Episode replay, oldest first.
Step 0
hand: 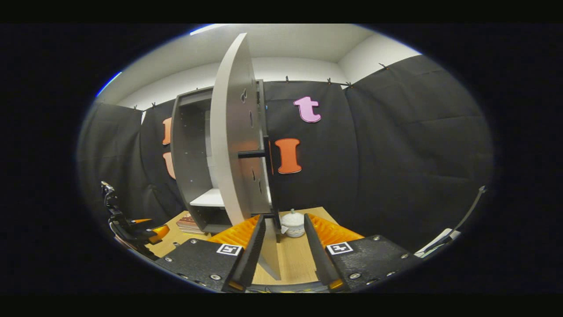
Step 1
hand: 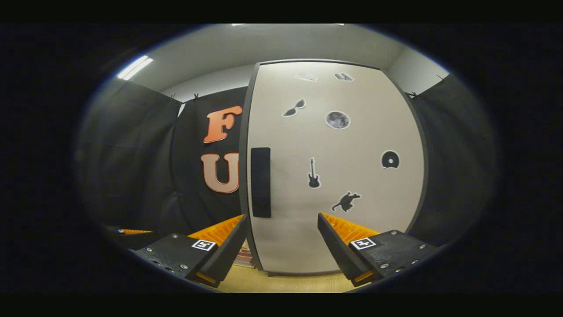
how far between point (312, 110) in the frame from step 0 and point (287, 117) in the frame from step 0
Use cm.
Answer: ~18.7 centimetres
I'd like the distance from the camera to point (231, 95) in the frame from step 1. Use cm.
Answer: ~62.2 centimetres
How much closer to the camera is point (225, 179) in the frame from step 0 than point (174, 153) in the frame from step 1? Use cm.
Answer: 55.5 centimetres
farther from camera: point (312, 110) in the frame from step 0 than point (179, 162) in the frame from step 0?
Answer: Yes
